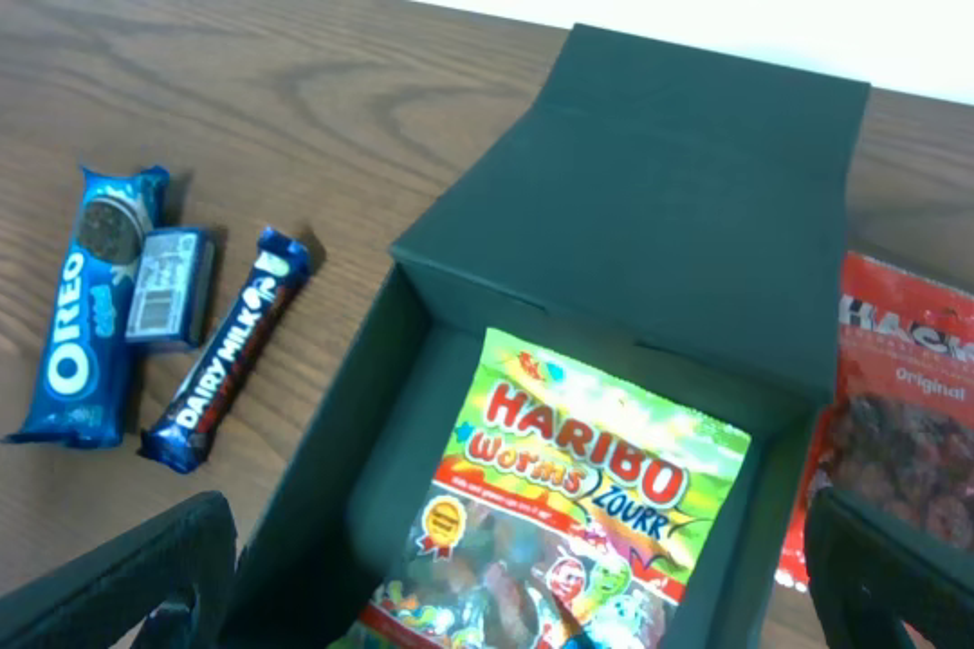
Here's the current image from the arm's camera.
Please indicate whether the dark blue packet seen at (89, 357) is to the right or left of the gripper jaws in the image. left
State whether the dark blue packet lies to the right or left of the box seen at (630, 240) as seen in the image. left
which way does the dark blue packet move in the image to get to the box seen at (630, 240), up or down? up
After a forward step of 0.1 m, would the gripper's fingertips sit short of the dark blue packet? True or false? true
